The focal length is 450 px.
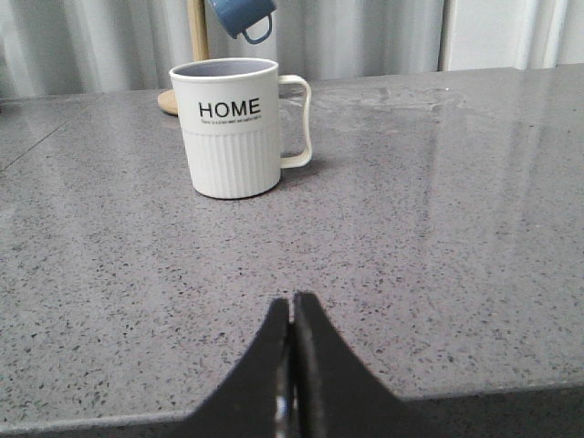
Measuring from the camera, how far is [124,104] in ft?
2.155

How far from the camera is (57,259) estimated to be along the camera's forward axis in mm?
294

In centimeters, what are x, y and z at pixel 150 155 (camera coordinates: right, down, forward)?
(-14.3, -5.4, 46.2)

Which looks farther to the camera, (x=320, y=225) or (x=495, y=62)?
(x=495, y=62)

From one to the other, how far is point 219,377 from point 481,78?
0.672 meters

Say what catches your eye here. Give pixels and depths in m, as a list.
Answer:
- cup (233,128): 0.332 m

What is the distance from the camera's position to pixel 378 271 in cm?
26.9

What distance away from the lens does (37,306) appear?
0.252 m

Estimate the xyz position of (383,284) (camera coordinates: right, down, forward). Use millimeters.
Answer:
(54, 43, 258)

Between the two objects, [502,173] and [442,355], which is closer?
[442,355]

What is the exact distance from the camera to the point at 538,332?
0.722 ft

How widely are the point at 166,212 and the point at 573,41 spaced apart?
2.501 ft

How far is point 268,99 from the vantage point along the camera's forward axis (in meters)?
0.338

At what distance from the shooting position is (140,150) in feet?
1.565

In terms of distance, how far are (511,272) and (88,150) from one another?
0.419m

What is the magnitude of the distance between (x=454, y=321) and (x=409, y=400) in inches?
2.22

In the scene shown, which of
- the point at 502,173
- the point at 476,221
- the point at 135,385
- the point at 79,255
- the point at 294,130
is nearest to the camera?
the point at 135,385

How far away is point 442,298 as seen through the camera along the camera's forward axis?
0.244 meters
